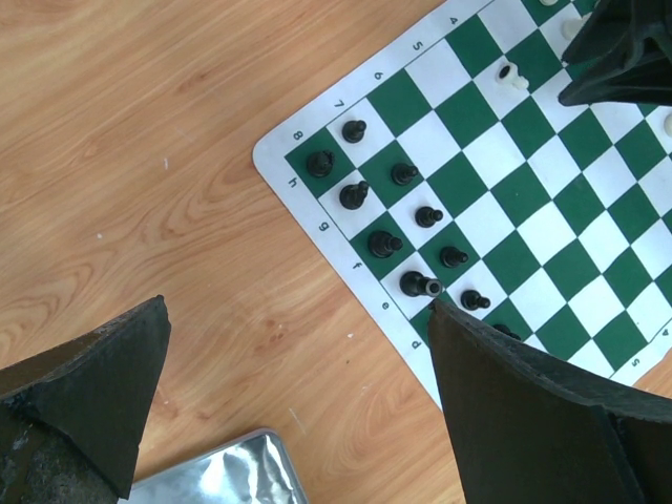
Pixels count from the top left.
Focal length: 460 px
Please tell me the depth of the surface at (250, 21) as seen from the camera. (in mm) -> 309 millimetres.
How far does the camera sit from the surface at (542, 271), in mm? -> 365 millimetres.
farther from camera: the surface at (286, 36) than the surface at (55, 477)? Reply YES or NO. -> YES.
